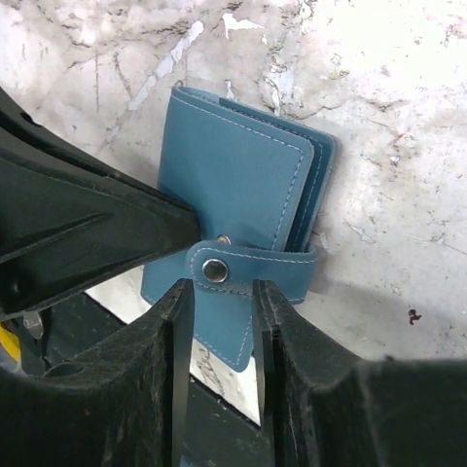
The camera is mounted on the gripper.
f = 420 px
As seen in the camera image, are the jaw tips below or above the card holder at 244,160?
Below.
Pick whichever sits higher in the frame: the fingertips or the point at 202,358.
The fingertips.
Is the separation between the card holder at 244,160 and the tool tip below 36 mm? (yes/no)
No.
